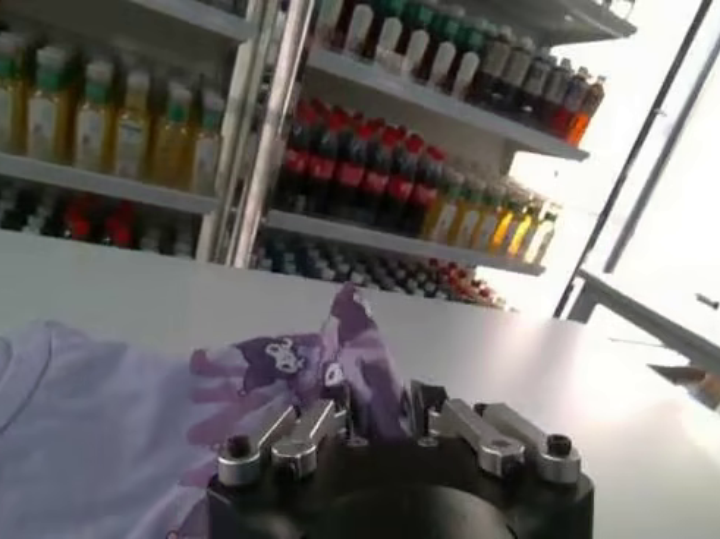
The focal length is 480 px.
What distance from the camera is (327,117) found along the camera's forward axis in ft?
3.702

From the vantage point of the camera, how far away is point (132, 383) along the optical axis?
1.023ft

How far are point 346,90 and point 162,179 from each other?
2.093 ft

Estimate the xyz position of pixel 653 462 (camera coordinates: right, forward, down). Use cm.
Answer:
(29.3, 47.7, 19.3)

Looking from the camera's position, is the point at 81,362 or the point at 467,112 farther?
the point at 467,112

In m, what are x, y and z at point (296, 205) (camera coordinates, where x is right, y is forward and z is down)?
(-0.148, 1.133, -0.149)

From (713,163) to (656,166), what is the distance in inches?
21.60

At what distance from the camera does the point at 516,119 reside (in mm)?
1297

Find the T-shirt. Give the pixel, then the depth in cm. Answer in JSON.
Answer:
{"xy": [46, 424], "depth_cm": 26.9}

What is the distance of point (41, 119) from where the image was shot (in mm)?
877

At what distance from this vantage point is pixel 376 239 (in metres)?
1.206

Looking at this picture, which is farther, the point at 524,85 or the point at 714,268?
the point at 714,268

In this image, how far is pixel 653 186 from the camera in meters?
2.368

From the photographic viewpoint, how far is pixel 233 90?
50.13 inches

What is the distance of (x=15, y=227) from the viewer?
3.182 feet

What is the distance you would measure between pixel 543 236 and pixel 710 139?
1.789 meters

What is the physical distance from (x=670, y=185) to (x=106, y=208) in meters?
2.683

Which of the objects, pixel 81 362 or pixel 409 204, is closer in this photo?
pixel 81 362
